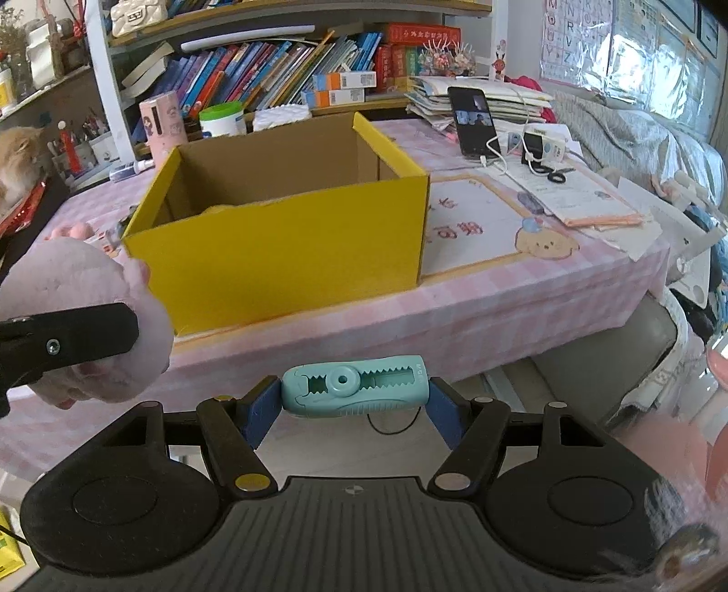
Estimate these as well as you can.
Can you see the teal correction-tape dispenser? (Y/N) Y
Given 60 cm, is the spot at pixel <268, 355> nearer the camera than that? (Y/N) Y
Please report the distance between the lens and the spot at pixel <594, 395>. 74.9 cm
I need the actual distance from the spot at pixel <398, 104> to the plush at <68, 277>, not the on-screen one. 82.4 cm
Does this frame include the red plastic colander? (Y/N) N
Find the phone. Give the pixel, then the depth in cm. <473, 121>, 52.0 cm
the depth at the box at <282, 260>? 25.9 cm
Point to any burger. This photo doesn't show any burger.
